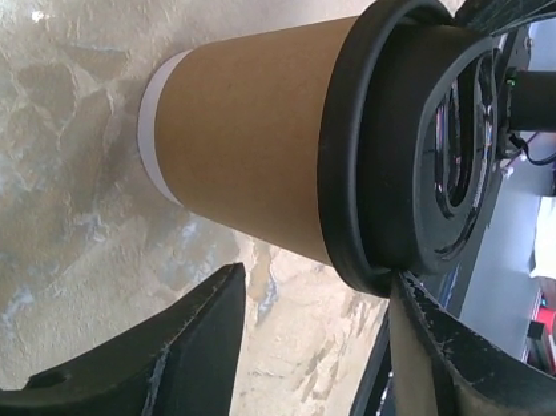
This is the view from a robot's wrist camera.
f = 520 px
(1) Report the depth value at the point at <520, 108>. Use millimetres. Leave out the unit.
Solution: 496
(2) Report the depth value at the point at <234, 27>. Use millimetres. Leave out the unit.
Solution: 212
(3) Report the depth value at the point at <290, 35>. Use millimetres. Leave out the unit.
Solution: 149
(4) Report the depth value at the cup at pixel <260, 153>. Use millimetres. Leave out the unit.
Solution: 139
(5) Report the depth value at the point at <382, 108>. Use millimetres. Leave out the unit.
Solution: 120
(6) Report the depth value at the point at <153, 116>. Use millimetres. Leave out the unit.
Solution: 178
